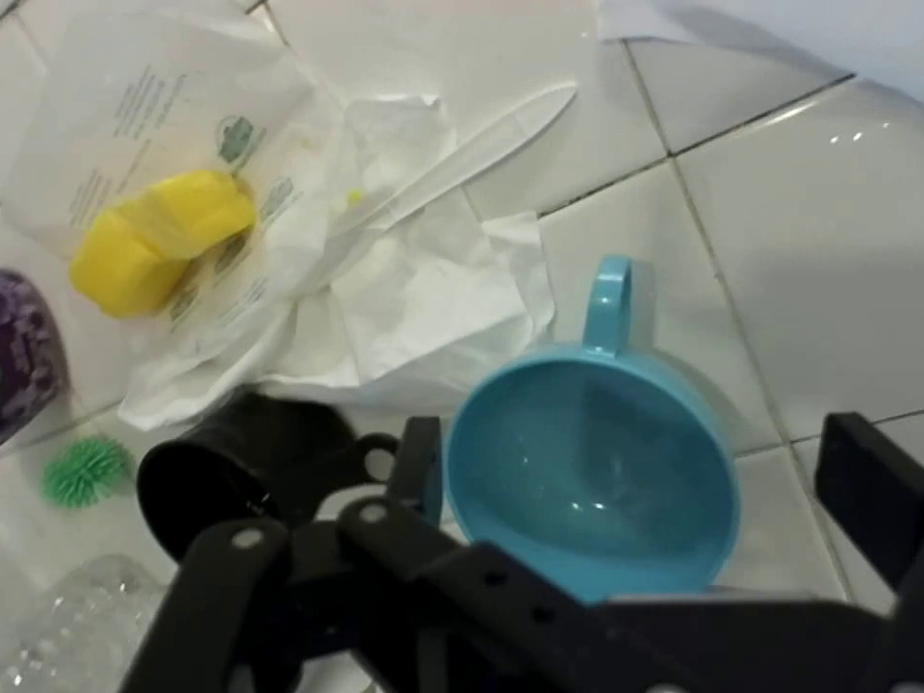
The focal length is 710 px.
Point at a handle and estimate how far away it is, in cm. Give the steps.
Location: (606, 328)
Edges: (603, 353), (615, 256)
Apparent span = √((615 − 603)² + (353 − 256)²) = 98 px
Actual span ≈ 3.3 cm
Depth = focal length × actual span ÷ apparent span = 710 × 3.3 ÷ 98 = 23.9 cm
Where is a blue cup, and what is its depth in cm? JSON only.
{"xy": [589, 482], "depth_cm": 26.6}
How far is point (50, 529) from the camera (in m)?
0.445
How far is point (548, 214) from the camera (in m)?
0.253
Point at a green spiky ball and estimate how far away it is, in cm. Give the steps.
Location: (85, 473)
Edges: (64, 449), (107, 496)
Apparent span = √((107 − 64)² + (496 − 449)²) = 64 px
Actual span ≈ 3.3 cm
Depth = focal length × actual span ÷ apparent span = 710 × 3.3 ÷ 64 = 36.6 cm
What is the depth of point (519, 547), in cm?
26.8
